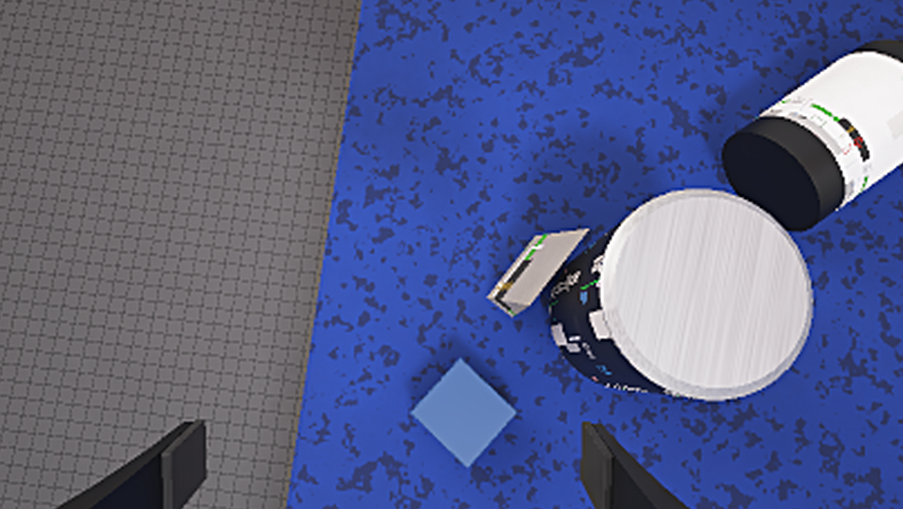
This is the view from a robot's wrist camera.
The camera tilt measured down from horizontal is 80 deg.
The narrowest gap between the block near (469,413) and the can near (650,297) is 3.6 cm.
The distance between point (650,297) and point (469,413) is 11.3 cm.
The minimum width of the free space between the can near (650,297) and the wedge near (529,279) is 0.6 cm.
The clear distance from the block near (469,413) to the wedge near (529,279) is 3.3 cm.
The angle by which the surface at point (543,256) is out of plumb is 14 deg.
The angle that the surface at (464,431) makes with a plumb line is 90 deg.
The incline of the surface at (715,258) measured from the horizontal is 0 deg.
